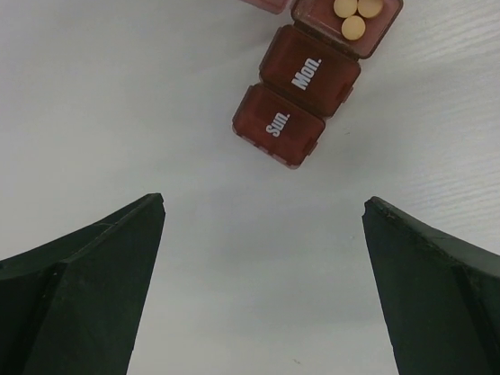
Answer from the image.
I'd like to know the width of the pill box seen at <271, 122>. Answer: Approx. 1.1 inches.
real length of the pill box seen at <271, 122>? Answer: Approx. 1.6 inches.
